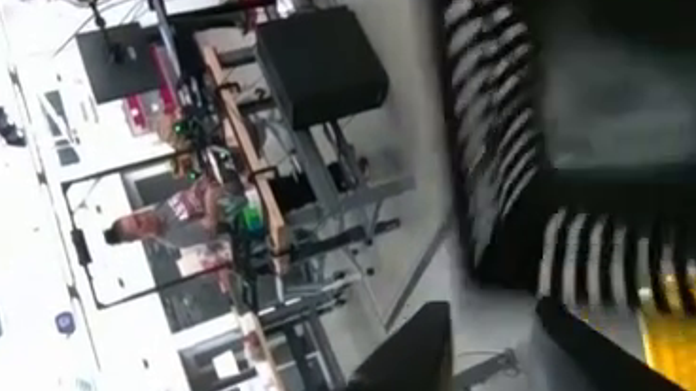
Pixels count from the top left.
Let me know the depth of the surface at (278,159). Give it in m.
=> The camera is 3.70 m from the surface at (278,159).
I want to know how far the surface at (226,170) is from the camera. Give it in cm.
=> The camera is 365 cm from the surface at (226,170).
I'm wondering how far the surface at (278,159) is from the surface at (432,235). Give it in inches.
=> Around 40 in.
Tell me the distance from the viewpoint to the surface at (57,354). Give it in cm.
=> The surface at (57,354) sits about 383 cm away.
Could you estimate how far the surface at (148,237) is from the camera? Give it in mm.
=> 4082 mm or so.
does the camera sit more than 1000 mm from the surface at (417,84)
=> yes
